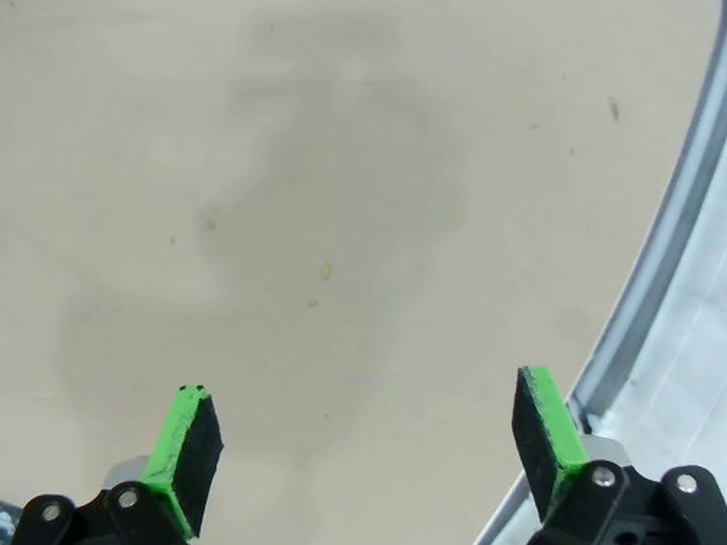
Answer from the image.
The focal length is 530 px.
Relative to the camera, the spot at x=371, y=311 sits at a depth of 34.4 cm.
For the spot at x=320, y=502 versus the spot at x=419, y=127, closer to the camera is the spot at x=419, y=127.
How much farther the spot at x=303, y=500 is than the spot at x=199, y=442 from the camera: 27.3 cm.
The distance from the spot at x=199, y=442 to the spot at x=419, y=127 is 24.1 cm.
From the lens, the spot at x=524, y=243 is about 34.7 cm away.
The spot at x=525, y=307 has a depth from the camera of 36.5 cm.
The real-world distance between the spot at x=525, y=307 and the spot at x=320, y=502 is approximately 22.1 cm.
